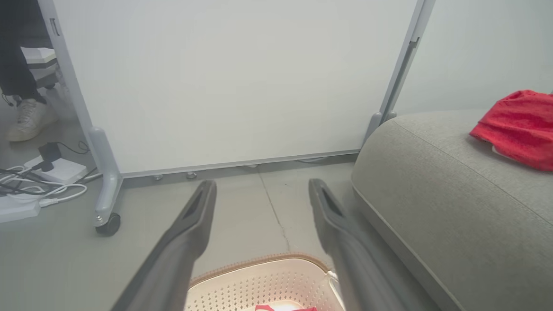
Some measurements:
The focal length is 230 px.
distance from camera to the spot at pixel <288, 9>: 59 cm
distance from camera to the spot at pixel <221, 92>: 66 cm
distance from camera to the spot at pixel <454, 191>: 43 cm
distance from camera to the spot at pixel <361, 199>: 69 cm
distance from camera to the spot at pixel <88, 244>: 57 cm
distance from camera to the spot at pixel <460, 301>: 42 cm
